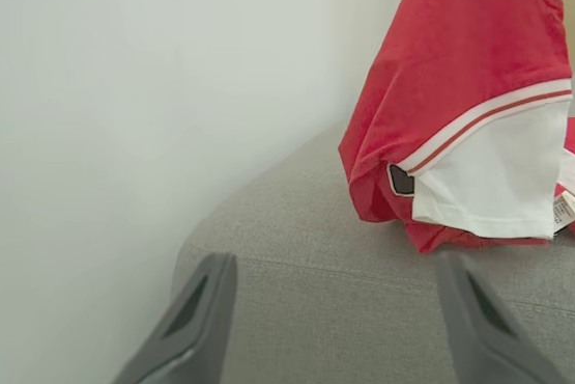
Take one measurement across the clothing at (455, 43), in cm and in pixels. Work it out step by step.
Real size ≈ 14.2 cm
Edge pixels: (386, 36), (568, 55)
Size in the image = √((568 − 386)² + (55 − 36)²) = 183 px
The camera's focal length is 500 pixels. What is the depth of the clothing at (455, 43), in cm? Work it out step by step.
Depth = focal length × real size ÷ size in the image = 500 × 14.2 ÷ 183 = 38.8 cm
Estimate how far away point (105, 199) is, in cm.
71.1
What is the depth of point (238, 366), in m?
0.574
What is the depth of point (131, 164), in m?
0.741
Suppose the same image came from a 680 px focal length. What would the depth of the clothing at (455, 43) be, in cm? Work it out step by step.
Depth = focal length × real size ÷ size in the image = 680 × 14.2 ÷ 183 = 52.8 cm
